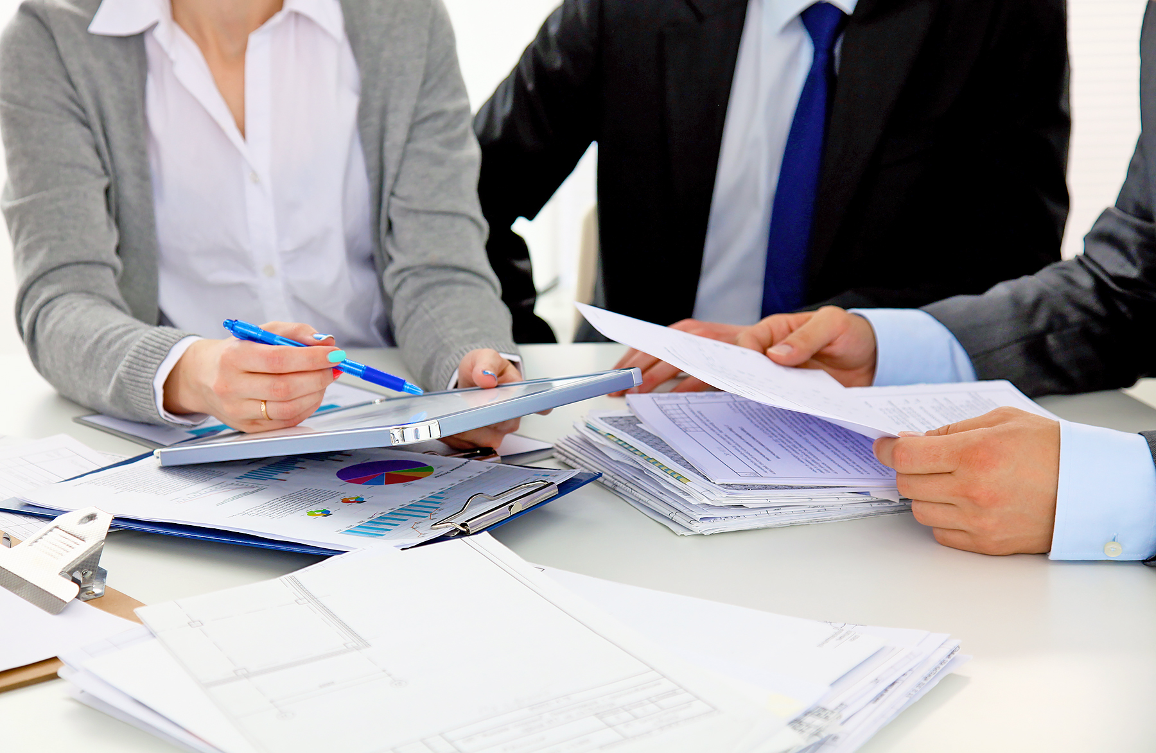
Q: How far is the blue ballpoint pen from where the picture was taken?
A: 71.9 cm
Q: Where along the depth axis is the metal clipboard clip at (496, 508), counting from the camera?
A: 63.5 cm
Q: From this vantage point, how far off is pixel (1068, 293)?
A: 93.6 cm
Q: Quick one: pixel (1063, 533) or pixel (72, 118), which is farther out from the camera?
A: pixel (72, 118)
